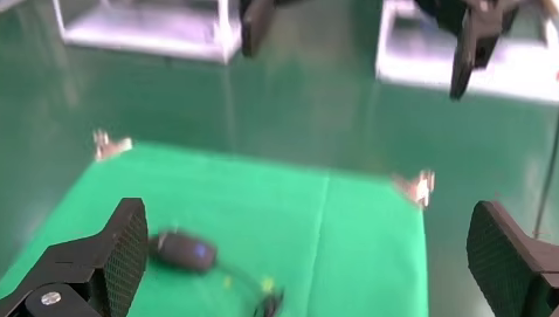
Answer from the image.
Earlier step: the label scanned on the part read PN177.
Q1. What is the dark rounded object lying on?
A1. The green cloth

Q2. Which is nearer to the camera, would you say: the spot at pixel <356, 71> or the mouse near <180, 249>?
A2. The mouse near <180, 249>.

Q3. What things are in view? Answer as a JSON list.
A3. ["green cloth", "dark rounded object with a cable", "two clips", "white frames", "black gripper fingers"]

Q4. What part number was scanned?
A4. PN177

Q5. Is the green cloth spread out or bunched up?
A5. The green cloth is spread out flat.

